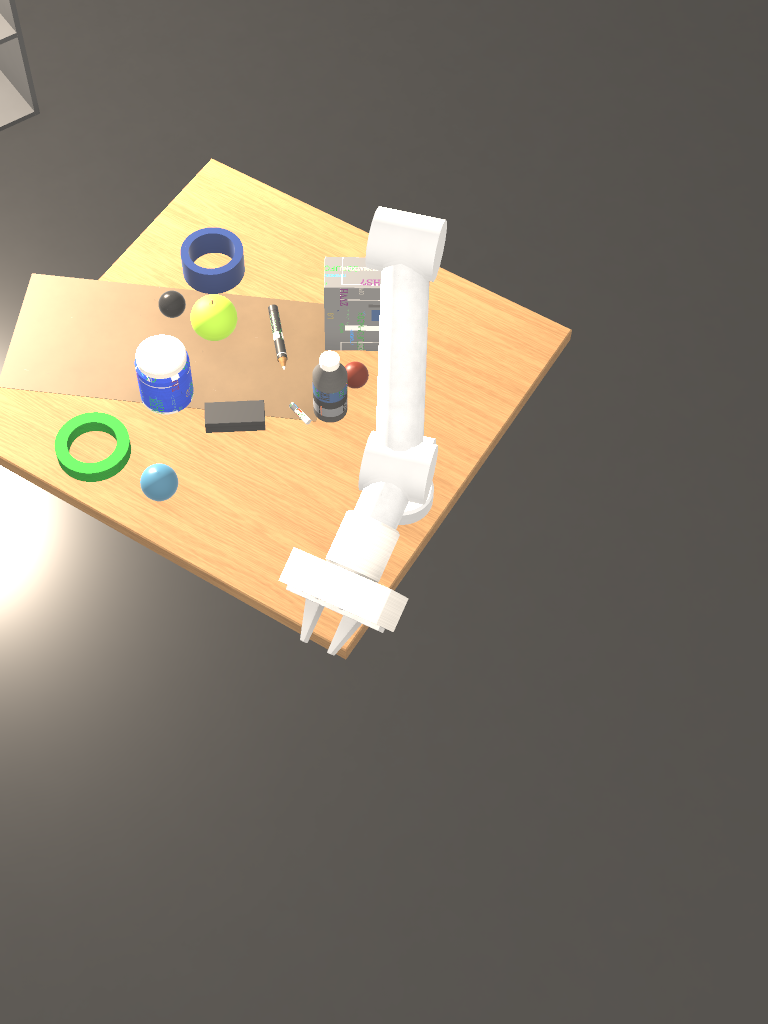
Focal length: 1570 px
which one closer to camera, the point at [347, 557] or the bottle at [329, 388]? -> The point at [347, 557]
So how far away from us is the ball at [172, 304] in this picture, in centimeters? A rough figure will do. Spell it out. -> Two hundred fifty-two centimetres
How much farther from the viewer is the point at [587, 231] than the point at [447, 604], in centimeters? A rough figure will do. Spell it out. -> Fifty-one centimetres
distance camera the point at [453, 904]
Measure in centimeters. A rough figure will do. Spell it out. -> Two hundred sixty-nine centimetres
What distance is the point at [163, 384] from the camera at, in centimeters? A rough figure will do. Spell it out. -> Two hundred thirty-eight centimetres
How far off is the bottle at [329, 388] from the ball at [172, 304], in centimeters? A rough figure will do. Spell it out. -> Thirty-three centimetres
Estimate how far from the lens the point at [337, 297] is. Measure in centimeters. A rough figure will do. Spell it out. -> Two hundred forty-one centimetres
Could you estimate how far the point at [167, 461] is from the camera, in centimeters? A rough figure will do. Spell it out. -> Two hundred forty-one centimetres
